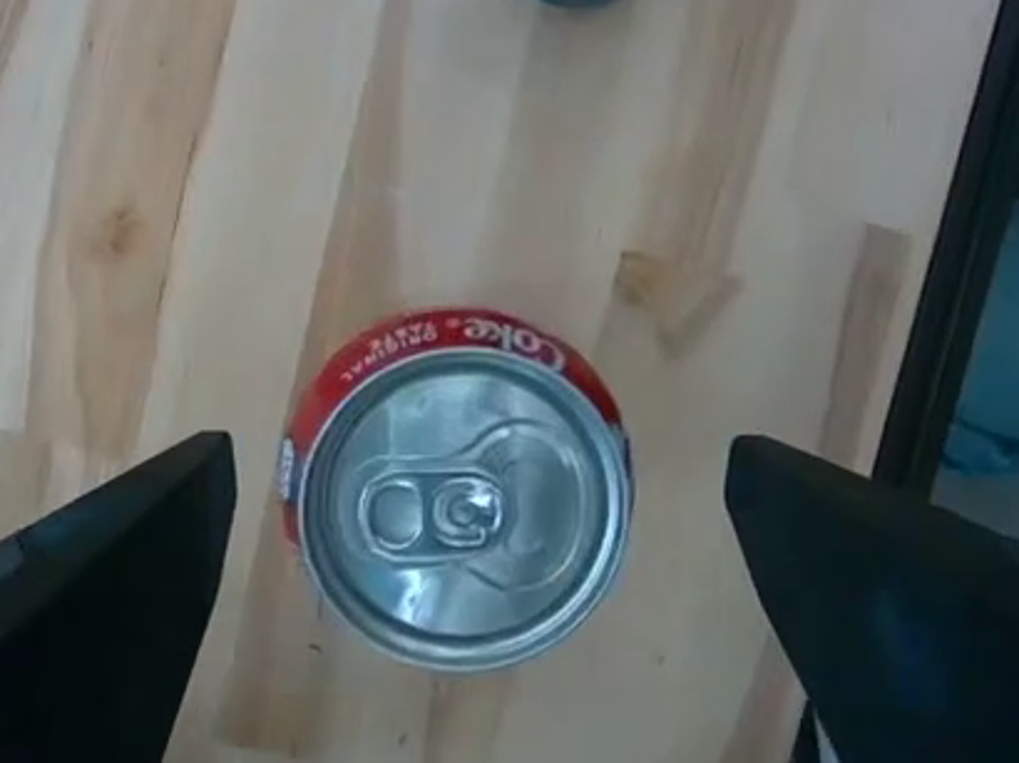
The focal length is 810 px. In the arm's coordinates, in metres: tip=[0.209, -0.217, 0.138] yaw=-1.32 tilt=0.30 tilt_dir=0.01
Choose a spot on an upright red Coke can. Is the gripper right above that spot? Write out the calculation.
Upright red Coke can: at (461, 525)
Going straight down, the gripper lands at: (462, 438)
Gap right in the picture ≈ 0.000 m
Gap up in the picture ≈ -0.015 m
Picture right, in the arm's axes = (cos(yaw), sin(yaw)) = (cos(-1.32), sin(-1.32)) = (0.248, -0.969)
Picture up, in the arm's axes = (-sin(yaw), cos(yaw)) = (0.969, 0.248)
Move = gap right · picture right + gap up · picture up = 0.000 · (0.248, -0.969) + (-0.015) · (0.969, 0.248) = (-0.015, -0.004) m
Target = tip + move = (0.209, -0.217) + (-0.015, -0.004) = (0.194, -0.221) m
Distance to move = √((-0.015)² + (-0.004)²) = 0.016 m
Lined up (within 0.02 m)? 0.016 < 0.02, so yes
